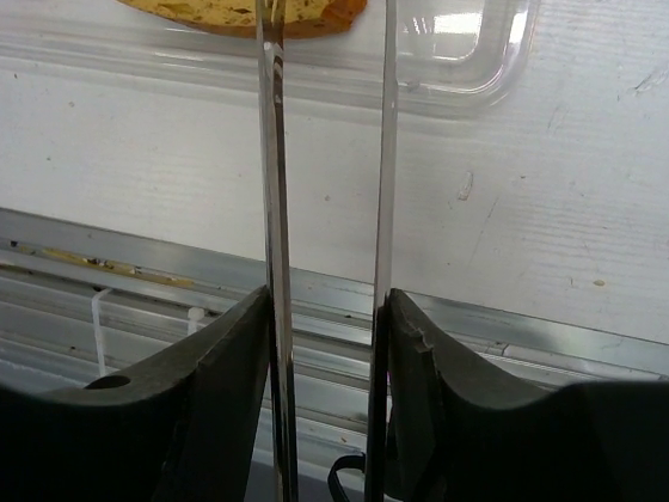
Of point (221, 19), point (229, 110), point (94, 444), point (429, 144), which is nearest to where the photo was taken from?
point (94, 444)

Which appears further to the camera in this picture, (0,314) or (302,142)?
(0,314)

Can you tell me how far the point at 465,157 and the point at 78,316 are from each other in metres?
0.266

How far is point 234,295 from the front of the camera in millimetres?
277

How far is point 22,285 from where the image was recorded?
0.321 metres

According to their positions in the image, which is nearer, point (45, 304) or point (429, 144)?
point (429, 144)

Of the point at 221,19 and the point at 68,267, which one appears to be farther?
the point at 68,267

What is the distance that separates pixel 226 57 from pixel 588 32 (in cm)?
16.4

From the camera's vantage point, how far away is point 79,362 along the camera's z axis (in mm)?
325

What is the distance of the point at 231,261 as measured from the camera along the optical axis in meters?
0.269

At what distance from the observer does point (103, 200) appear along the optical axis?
27.7 centimetres

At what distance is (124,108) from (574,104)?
0.224m

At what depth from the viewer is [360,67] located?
0.215m

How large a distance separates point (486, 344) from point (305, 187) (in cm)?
12.4

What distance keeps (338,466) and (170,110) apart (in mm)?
226

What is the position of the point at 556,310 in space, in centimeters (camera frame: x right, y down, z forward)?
(10.8, 2.9, 22.4)

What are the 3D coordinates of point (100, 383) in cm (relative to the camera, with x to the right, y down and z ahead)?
(-3.9, 2.2, 7.8)

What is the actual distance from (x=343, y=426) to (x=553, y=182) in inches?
7.12

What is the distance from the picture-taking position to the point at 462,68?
20.3cm

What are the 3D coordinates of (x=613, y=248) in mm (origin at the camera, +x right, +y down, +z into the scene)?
(127, -1, 208)

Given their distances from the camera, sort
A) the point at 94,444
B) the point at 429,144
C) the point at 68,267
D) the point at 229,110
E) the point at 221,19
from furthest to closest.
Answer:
the point at 68,267
the point at 229,110
the point at 429,144
the point at 221,19
the point at 94,444

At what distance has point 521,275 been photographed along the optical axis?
22.3 centimetres

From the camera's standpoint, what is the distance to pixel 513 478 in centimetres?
4.3
